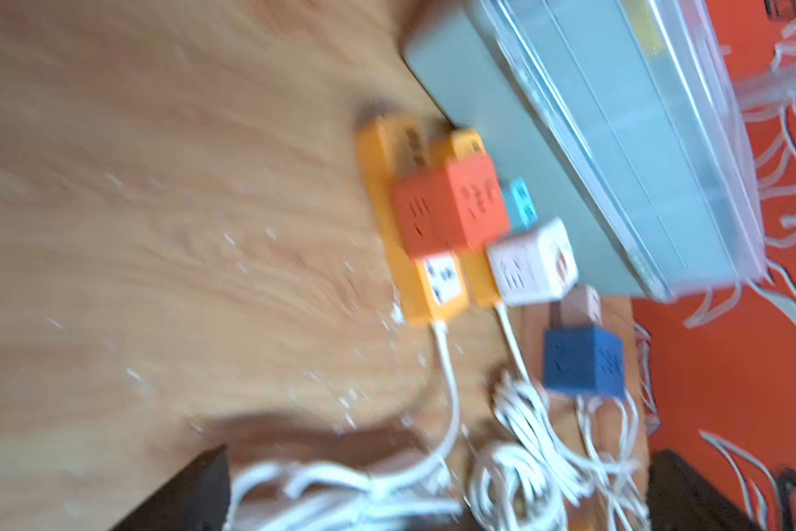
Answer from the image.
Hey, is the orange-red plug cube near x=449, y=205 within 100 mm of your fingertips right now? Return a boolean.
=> False
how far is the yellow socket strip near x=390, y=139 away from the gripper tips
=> About 26.5 cm.
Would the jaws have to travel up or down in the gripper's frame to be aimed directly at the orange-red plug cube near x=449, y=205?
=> Down.
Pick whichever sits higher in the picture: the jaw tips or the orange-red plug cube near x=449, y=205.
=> The orange-red plug cube near x=449, y=205.
